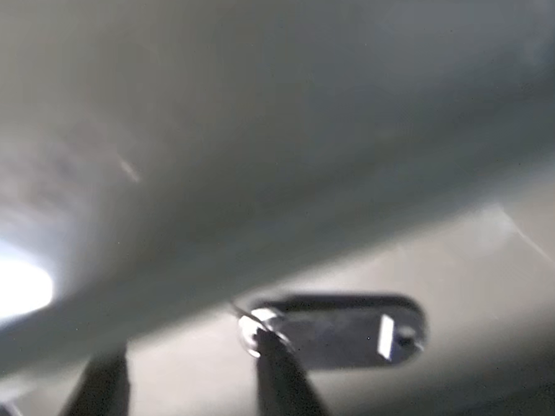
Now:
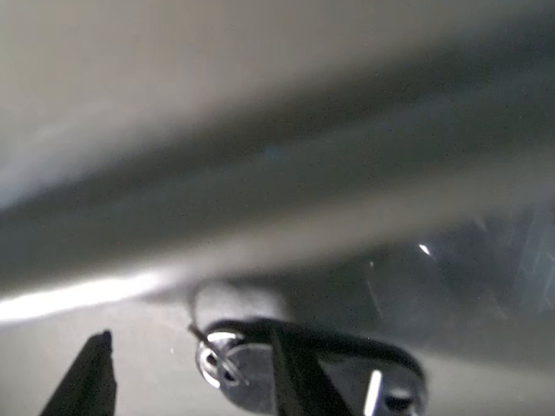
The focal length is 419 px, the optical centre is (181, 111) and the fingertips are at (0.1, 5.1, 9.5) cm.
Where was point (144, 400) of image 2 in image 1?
[197, 385]
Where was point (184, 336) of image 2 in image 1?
[229, 322]
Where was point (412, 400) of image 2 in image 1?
[416, 335]
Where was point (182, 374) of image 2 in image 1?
[229, 355]
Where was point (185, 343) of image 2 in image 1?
[230, 327]
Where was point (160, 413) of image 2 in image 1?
[212, 392]
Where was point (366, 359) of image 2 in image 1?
[377, 308]
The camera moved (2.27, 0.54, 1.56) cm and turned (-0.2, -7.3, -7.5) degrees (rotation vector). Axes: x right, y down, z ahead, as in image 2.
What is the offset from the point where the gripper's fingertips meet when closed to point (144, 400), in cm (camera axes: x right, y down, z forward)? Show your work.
Match in image 1: (197, 385)
Lens distortion: small
With the camera's turn undone = (197, 385) rotated by (0.2, 7.3, 7.5) degrees = (214, 388)
Shift in x = 214 - 144 = 70 px
Pixels from centre = 214 - 181 = 33 px
Depth = (focal length * move right - pixels from centre * move ahead) / shift = (419 * 2.27 - 33 * 1.56) / 70 = (951.13 - 51.48) / 70 = 899.65 / 70 = 12.9 cm
Right of the camera: about -1.2 cm
Down from the camera: about 8.3 cm
From the fingertips = (right, down, depth) - fingertips = (-1.2, 8.3, 12.9) - (0.1, 5.1, 9.5) = (-1.3, 3.2, 3.4) cm
Is that point where the fingertips would close? no
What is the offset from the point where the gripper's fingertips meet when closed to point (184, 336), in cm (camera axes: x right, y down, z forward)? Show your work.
Match in image 1: (229, 322)
Lens distortion: small
With the camera's turn undone = (229, 322) rotated by (0.2, 7.3, 7.5) degrees = (255, 332)
Shift in x = 255 - 184 = 71 px
Pixels from centre = 255 - 181 = 74 px
Depth = (focal length * move right - pixels from centre * move ahead) / shift = (419 * 2.27 - 74 * 1.56) / 71 = (951.13 - 115.44) / 71 = 835.69 / 71 = 11.8 cm
Right of the camera: about 0.1 cm
Down from the camera: about 5.9 cm
From the fingertips = (right, down, depth) - fingertips = (0.1, 5.9, 11.8) - (0.1, 5.1, 9.5) = (0.0, 0.8, 2.3) cm
Is that point where the fingertips would close? no
